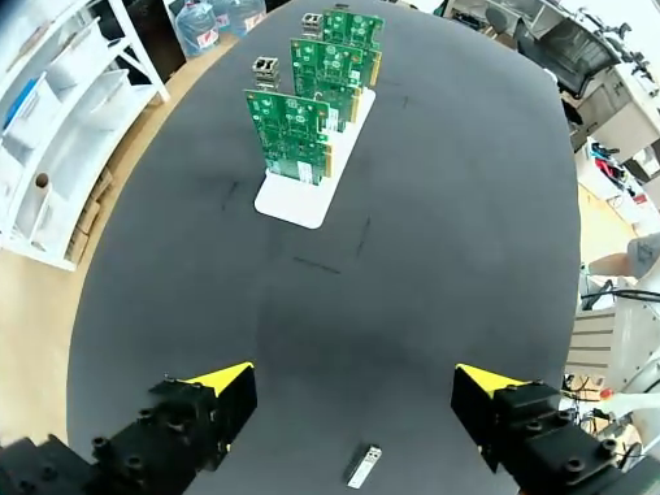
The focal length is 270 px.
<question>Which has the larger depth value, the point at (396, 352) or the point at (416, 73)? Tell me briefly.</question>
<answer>I'd go with the point at (416, 73).</answer>
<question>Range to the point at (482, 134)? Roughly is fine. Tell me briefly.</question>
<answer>I'd estimate 34 centimeters.</answer>
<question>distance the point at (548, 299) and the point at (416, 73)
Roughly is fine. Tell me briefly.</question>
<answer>Just about 41 centimeters.</answer>
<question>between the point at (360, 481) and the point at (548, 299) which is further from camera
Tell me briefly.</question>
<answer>The point at (548, 299) is further away.</answer>
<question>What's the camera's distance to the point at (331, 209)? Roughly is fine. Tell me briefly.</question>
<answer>30 centimeters or so.</answer>
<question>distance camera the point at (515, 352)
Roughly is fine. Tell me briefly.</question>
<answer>The depth is 26 centimeters.</answer>
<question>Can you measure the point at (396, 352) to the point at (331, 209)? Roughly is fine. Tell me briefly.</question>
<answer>It's about 17 centimeters.</answer>
